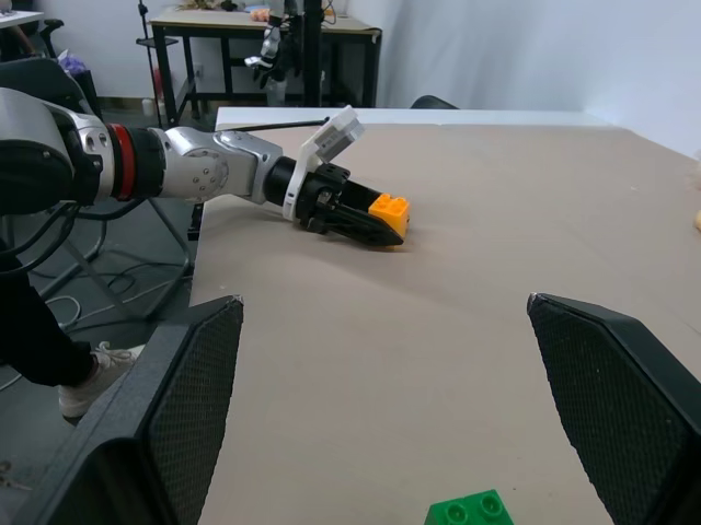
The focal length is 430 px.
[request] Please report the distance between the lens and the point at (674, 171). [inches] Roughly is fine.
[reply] ~26 inches.
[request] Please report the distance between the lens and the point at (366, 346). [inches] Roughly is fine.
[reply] ~12 inches.
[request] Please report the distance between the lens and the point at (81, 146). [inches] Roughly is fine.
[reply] ~12 inches.
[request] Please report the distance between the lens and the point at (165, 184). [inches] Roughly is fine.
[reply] ~14 inches.
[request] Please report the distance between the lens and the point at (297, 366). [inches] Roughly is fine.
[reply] ~11 inches.
